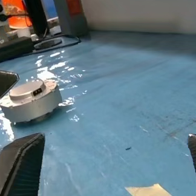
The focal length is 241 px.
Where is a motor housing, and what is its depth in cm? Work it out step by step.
Position in the image: (31, 100)
Edge pixels: (2, 111), (59, 90)
Apparent span = √((59 - 2)² + (111 - 90)²) = 61 px
Physical span ≈ 8.6 cm
Depth = focal length × physical span / apparent span = 241 × 8.6 / 61 = 34.0 cm
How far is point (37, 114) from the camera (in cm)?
33.6
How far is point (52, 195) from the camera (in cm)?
21.9
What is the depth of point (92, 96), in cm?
39.5
